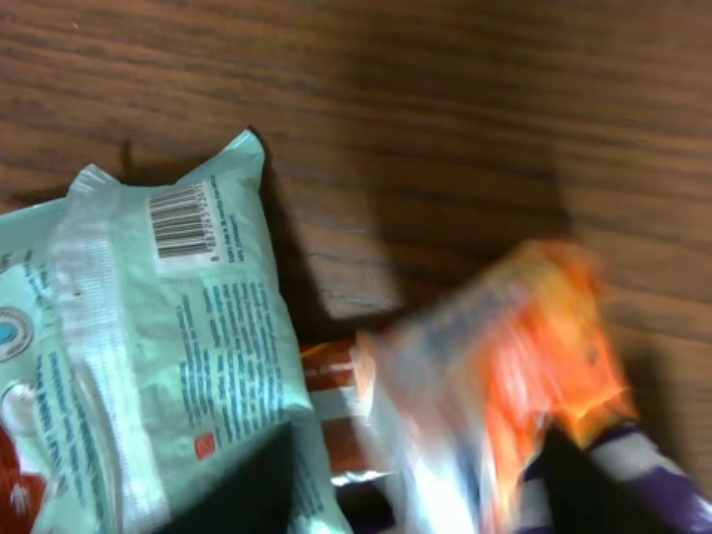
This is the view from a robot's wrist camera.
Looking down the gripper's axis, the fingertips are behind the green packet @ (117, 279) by 3 centimetres.
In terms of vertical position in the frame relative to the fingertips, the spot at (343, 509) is further down.
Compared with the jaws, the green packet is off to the left.
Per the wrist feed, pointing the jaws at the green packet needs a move up.
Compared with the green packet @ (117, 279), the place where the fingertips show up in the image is lower.
